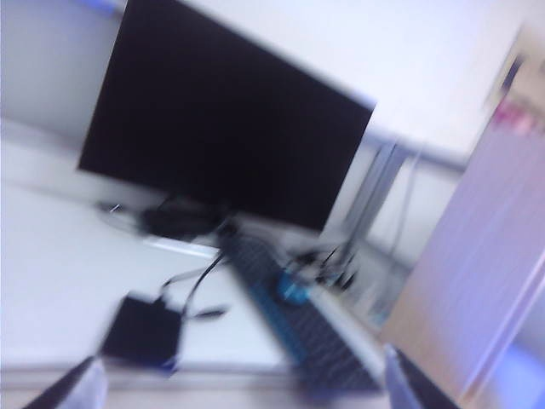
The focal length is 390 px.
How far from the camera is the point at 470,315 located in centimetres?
68.9

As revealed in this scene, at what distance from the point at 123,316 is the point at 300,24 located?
735mm

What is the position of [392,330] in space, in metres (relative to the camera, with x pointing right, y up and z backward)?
(0.235, -0.260, -0.811)

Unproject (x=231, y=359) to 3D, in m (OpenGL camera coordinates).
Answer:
(-0.060, -0.191, -0.481)

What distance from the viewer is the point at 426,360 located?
28.91 inches

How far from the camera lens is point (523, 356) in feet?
2.29

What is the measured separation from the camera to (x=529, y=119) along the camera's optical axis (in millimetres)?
1353

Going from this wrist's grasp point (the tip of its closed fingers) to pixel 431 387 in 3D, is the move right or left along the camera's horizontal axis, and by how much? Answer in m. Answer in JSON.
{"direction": "right", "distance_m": 0.041}

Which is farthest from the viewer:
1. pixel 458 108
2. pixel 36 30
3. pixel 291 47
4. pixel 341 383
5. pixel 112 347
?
pixel 458 108

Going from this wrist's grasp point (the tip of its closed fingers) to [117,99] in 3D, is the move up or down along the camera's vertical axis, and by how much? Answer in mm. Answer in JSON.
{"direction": "up", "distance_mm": 211}

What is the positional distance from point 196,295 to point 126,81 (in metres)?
0.36

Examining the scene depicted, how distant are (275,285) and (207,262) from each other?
0.458ft

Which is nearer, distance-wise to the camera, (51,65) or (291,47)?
(51,65)

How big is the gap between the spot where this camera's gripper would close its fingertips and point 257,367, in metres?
0.44

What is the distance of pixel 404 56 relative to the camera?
1050 millimetres

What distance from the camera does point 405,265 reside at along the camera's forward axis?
0.97 m

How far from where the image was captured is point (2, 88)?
0.65m

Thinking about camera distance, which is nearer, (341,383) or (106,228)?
(341,383)

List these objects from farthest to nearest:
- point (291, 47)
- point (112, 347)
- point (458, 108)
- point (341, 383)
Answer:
point (458, 108) > point (291, 47) > point (341, 383) > point (112, 347)

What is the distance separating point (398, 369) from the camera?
8.6cm

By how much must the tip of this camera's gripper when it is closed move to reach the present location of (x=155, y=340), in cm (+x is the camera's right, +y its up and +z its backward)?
(-12.8, -11.1, -33.3)

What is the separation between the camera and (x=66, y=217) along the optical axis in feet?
2.12

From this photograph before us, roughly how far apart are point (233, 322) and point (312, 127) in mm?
445

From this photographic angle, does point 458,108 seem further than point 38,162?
Yes

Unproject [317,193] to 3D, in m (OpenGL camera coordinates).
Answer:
(0.086, 0.027, -0.882)

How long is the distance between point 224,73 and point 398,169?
1.892ft

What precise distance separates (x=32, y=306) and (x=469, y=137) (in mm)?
1266
